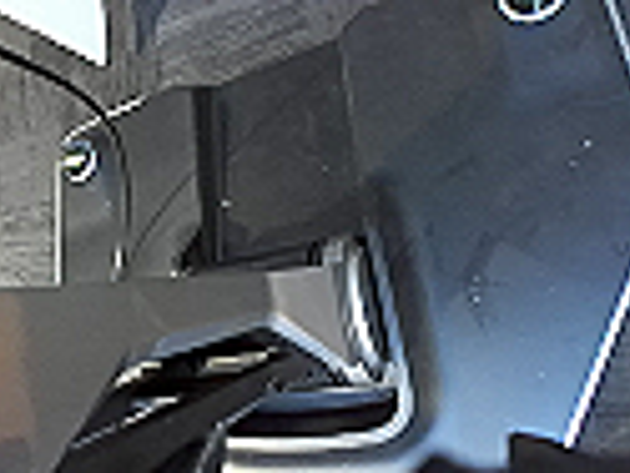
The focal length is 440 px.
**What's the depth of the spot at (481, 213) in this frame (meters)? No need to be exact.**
0.40

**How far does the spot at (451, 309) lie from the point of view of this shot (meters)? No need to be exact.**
0.39

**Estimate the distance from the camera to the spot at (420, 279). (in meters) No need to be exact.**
0.40

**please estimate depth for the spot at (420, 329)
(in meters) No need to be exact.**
0.40

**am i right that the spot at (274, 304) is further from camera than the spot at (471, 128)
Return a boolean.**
false

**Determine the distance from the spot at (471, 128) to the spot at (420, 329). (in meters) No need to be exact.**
0.19

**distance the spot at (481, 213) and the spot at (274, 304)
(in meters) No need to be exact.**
0.23

